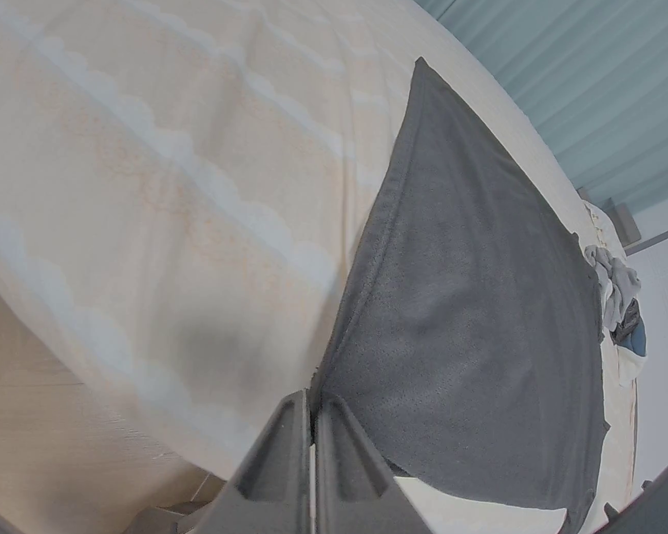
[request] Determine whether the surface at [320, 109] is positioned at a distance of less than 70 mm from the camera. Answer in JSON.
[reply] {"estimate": false}
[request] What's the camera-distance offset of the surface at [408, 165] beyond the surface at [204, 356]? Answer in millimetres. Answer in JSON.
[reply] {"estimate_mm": 96}
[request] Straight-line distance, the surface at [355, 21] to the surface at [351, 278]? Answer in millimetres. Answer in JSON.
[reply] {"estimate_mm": 332}
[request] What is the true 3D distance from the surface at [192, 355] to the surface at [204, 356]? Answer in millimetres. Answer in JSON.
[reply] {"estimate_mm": 4}
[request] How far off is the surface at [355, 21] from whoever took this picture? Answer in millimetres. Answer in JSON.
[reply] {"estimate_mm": 253}
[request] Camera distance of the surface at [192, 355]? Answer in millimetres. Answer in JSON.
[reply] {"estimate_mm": 83}
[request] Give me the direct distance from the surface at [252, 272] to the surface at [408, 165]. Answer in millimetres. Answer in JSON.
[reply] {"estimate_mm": 139}
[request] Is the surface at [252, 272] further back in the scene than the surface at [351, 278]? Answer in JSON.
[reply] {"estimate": false}
